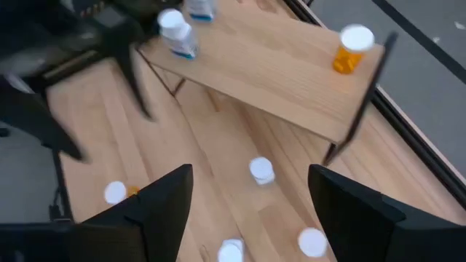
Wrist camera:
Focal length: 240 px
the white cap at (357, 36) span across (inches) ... 2
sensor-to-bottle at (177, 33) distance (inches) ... 16
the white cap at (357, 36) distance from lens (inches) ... 13
